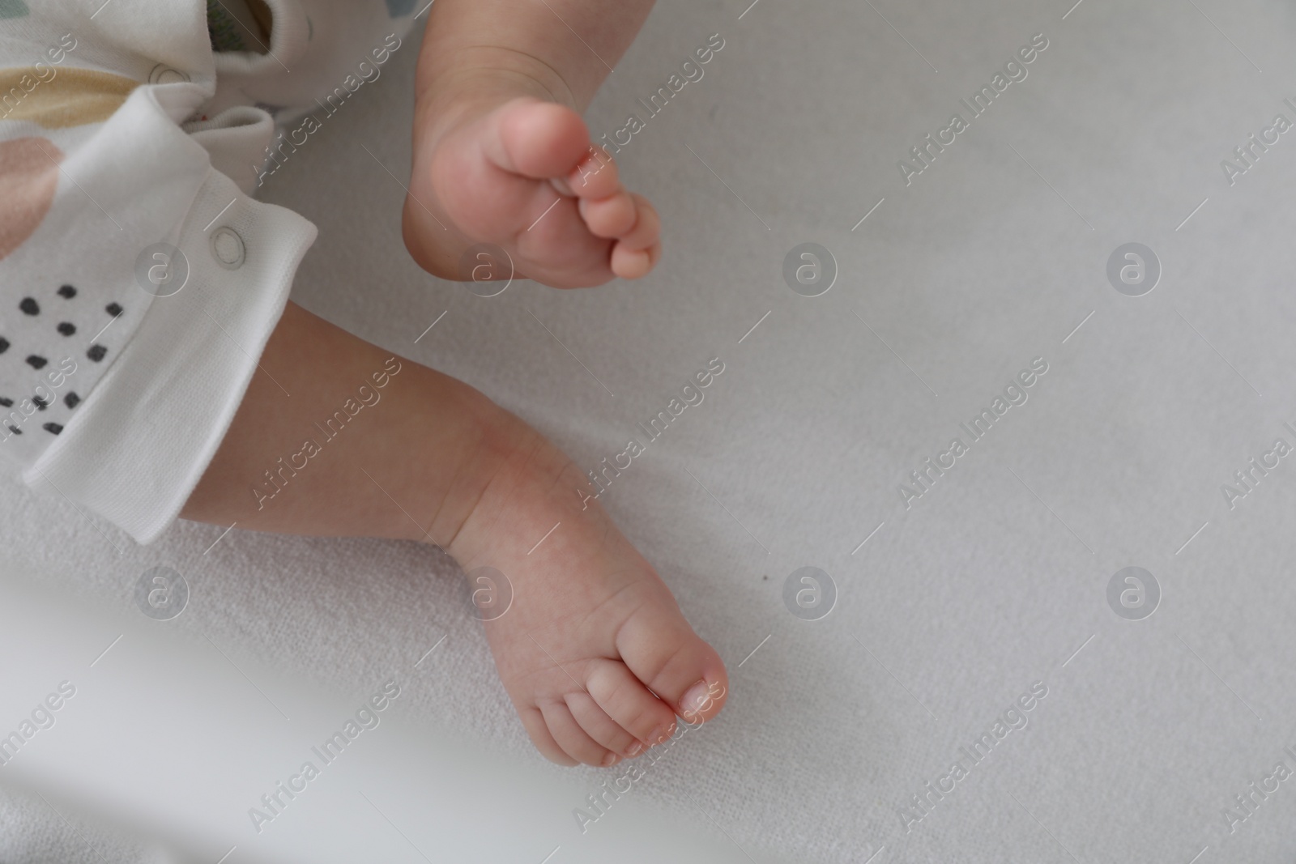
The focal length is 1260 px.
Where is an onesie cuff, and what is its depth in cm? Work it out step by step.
Position in the image: (179, 367)
Endpoints: (99, 514), (272, 206)
Size in pixels = √((272 − 99)² + (514 − 206)²) = 353 px
Real size ≈ 8.5 cm
Distance from the camera = focal length × real size ÷ size in pixels = 1260 × 8.5 ÷ 353 = 30.3 cm
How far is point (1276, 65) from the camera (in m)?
0.433
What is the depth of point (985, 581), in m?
0.380
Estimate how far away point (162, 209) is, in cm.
29.4
